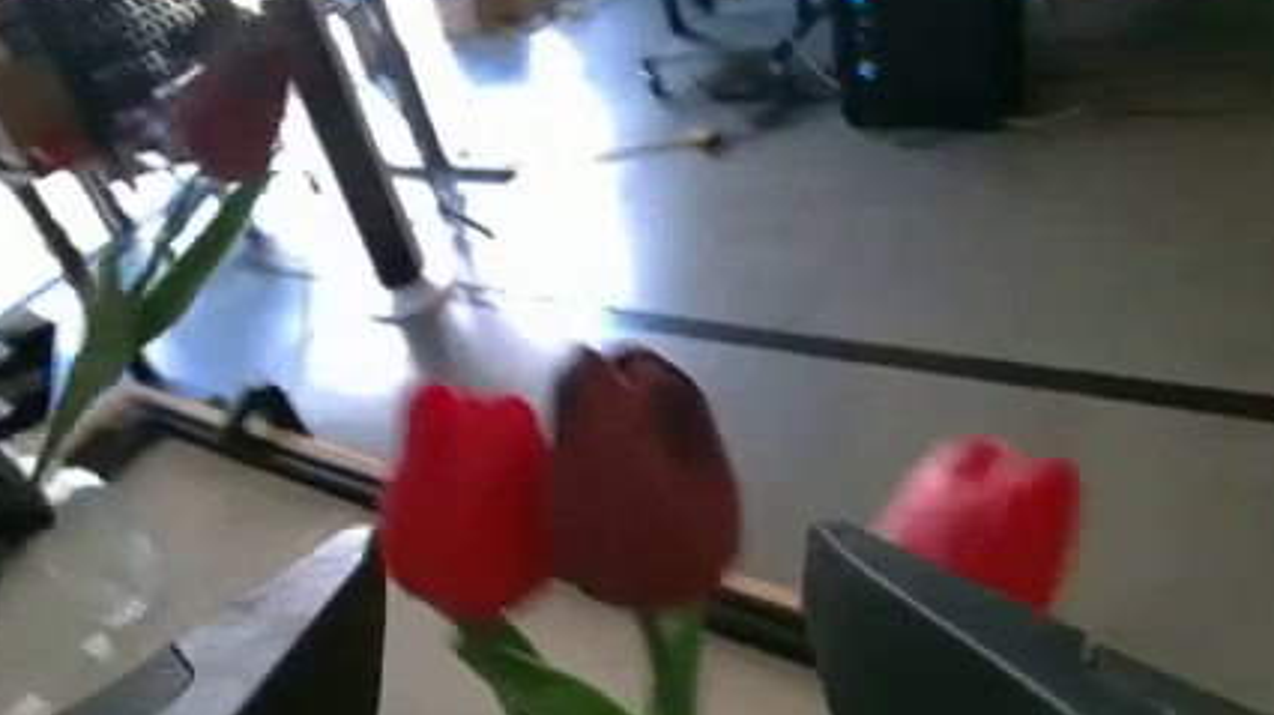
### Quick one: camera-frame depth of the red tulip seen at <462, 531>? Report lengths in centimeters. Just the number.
15.3

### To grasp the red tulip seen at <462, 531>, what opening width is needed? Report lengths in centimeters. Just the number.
2.7

